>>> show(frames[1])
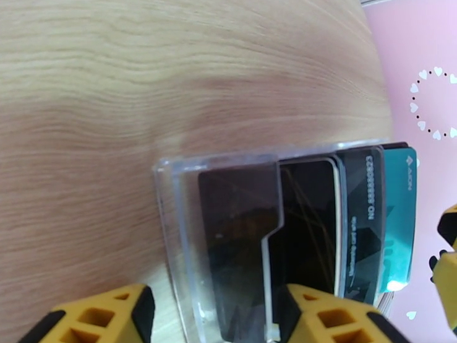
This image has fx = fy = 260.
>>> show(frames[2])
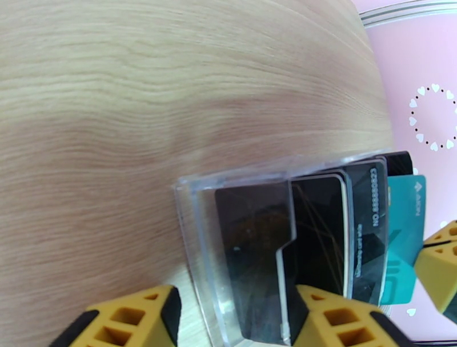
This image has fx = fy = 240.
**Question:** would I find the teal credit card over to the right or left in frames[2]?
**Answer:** right

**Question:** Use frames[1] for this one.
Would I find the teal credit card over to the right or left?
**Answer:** right

